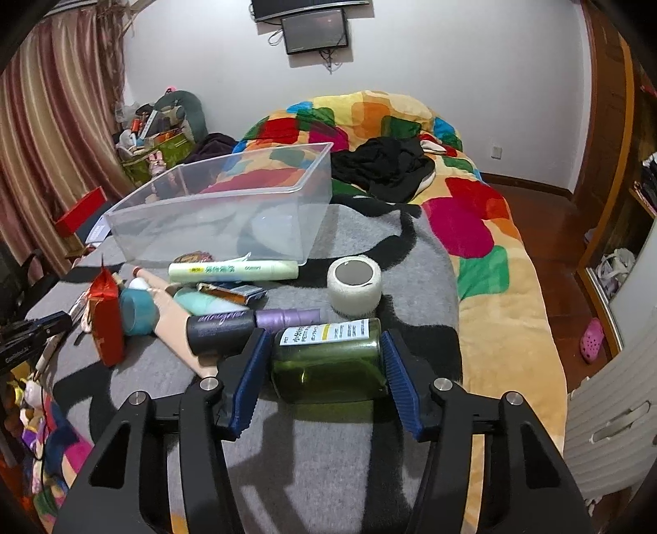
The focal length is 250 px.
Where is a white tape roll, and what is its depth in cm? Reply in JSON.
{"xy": [354, 277], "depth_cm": 17.6}
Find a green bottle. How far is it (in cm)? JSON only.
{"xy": [331, 362], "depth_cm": 10.3}
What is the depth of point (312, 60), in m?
1.221
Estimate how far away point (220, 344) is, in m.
0.133
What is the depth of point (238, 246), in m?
0.216
